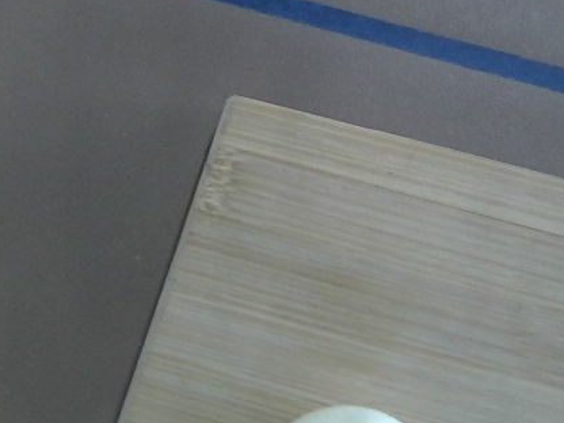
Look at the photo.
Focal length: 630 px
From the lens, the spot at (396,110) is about 8.9 in away.
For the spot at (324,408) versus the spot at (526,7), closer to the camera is the spot at (324,408).
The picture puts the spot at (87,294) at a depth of 8.3 in.
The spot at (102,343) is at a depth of 8.1 in.
